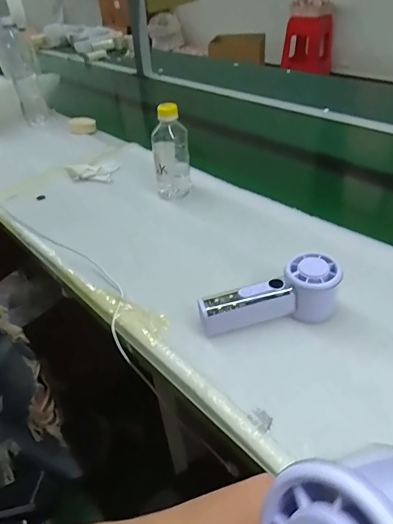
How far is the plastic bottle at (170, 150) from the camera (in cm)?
61.0
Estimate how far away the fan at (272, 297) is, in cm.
41.1
